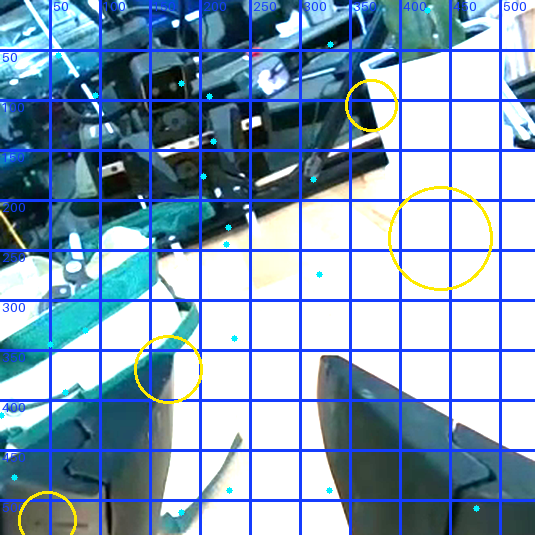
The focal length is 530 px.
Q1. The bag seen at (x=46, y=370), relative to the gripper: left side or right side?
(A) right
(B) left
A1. B

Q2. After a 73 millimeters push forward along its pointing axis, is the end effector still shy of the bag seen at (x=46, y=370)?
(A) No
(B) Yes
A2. B

